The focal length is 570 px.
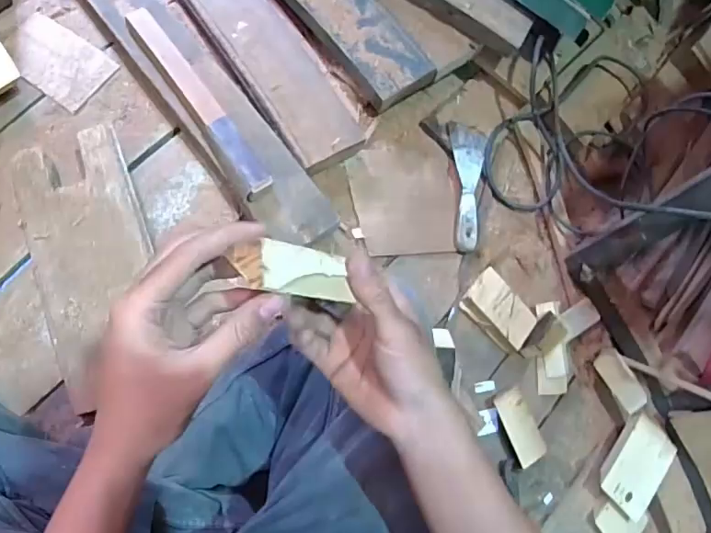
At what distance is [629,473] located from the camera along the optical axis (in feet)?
2.48

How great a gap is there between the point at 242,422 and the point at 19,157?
17.37 inches

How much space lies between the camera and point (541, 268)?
863 mm

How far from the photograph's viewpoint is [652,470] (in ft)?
2.52

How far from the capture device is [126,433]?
0.879 ft

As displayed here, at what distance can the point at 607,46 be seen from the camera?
963mm

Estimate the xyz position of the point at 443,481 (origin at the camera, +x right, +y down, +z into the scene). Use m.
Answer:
(0.066, 0.144, 0.367)

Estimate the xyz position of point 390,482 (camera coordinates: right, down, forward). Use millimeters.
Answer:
(38, 189, 476)

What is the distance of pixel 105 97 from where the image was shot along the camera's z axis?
743 mm

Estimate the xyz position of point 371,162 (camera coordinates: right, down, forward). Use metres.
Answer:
(0.027, -0.150, 0.808)

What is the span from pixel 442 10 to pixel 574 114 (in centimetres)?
28.1

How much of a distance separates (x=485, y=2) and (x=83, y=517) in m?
0.81

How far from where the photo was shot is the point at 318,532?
1.426 ft

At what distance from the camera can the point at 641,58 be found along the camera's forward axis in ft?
3.26

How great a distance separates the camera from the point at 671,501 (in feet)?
2.62
